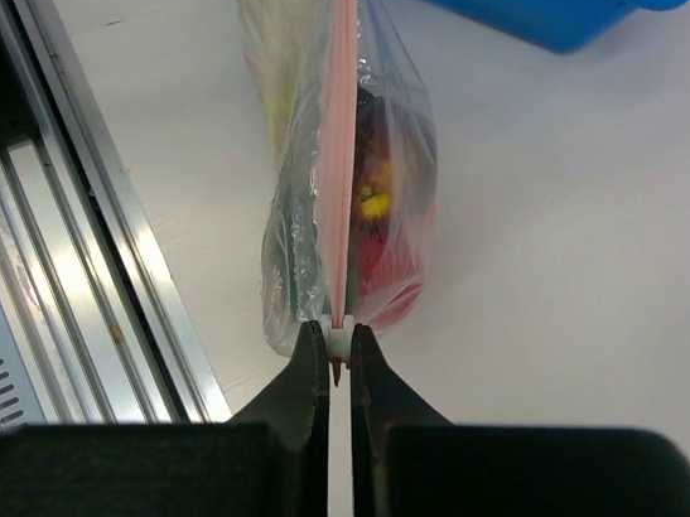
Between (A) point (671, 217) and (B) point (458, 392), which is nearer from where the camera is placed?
(B) point (458, 392)

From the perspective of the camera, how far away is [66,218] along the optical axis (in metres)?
0.42

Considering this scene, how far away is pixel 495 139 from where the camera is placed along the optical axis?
1.559ft

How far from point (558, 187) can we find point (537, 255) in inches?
2.82

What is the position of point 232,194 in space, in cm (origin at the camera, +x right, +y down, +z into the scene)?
(-9.9, -5.6, 43.6)

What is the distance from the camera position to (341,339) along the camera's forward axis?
5.21 inches

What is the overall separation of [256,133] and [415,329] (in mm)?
227

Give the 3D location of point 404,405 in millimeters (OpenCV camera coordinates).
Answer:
(10, 26, 85)

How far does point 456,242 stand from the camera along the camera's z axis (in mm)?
452

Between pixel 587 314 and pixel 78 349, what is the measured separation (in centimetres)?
44.6

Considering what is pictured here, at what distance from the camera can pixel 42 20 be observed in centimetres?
44.9

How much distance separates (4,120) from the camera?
41.8cm

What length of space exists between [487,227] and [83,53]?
0.40 metres

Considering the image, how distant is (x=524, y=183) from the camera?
47.0cm

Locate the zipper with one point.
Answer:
(342,151)

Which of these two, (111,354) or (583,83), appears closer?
(111,354)

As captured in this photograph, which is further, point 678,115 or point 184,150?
point 678,115

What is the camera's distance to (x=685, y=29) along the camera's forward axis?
524mm
